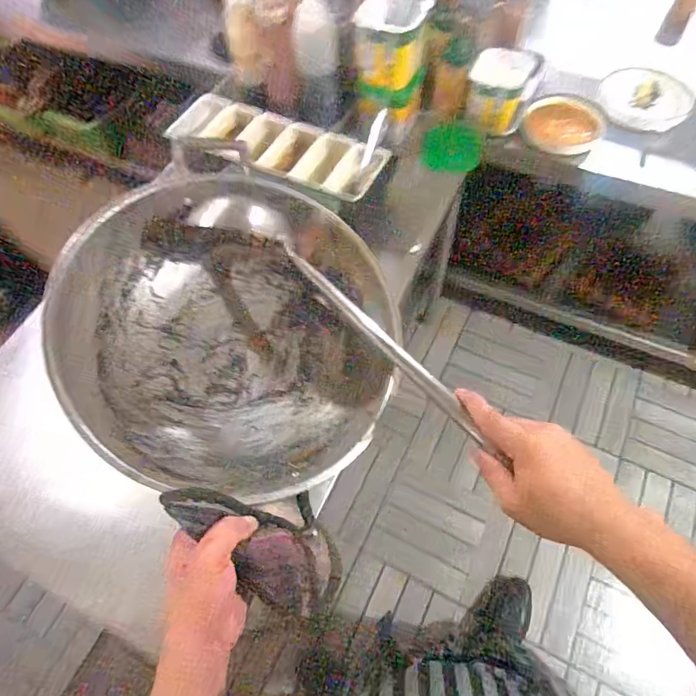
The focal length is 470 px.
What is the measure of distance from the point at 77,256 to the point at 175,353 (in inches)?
5.50

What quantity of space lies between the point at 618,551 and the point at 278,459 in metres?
0.313

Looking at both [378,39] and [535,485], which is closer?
[535,485]

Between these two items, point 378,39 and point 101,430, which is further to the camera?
point 378,39

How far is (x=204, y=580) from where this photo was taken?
36.7 cm

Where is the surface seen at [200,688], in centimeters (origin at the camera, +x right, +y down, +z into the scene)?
(-11.1, 25.6, 35.0)

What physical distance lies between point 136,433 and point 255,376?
5.87 inches

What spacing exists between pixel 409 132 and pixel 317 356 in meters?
0.676

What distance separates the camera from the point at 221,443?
0.500 meters

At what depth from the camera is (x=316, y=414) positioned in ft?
1.782

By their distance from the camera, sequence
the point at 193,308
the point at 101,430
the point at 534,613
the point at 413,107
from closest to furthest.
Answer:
the point at 101,430 → the point at 193,308 → the point at 413,107 → the point at 534,613

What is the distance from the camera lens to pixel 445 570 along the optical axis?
4.549 feet

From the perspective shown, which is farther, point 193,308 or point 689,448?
point 689,448

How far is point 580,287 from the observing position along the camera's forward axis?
139.4cm

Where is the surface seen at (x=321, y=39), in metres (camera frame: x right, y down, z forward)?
(-0.050, -0.590, 0.890)

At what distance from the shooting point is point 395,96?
93.2cm

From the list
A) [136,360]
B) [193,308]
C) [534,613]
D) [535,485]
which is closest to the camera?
[535,485]

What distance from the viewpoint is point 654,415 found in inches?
56.95

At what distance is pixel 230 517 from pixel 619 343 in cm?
146.8

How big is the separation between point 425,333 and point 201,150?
1.196 meters

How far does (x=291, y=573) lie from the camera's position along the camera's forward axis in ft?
1.292

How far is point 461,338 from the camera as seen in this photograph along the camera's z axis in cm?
161.2

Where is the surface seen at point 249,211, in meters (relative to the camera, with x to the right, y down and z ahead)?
(-0.103, -0.143, 0.489)
